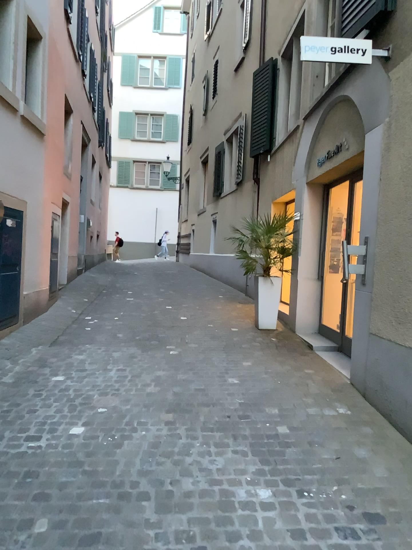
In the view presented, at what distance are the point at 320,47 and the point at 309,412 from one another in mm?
2795

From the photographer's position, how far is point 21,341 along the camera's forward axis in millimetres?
4781

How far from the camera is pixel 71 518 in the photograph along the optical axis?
2.04 metres

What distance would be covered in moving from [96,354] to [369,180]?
297 cm

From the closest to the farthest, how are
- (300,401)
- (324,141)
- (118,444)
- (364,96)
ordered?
(118,444) < (300,401) < (364,96) < (324,141)

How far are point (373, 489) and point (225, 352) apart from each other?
2.48 meters

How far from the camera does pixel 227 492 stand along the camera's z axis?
228 centimetres

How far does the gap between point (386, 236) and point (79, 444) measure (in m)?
2.63

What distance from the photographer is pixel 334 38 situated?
12.0ft

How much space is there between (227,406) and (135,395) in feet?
2.33

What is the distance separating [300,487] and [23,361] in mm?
2855

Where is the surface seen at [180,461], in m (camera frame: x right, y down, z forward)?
(-0.14, 1.08, 2.55)

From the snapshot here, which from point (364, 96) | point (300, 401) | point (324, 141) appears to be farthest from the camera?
point (324, 141)

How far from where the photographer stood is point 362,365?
372 cm

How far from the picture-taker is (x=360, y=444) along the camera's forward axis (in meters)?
2.84

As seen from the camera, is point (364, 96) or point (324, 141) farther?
point (324, 141)

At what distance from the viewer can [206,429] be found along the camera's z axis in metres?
2.96

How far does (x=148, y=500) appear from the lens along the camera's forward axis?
219cm

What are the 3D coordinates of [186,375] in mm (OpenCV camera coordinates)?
(-161, 929, 3971)

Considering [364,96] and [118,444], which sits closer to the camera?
[118,444]

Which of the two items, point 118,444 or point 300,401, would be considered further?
point 300,401

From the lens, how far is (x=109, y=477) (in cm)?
237

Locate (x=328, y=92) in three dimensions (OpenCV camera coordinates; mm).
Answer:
(1246, -1785, 4625)
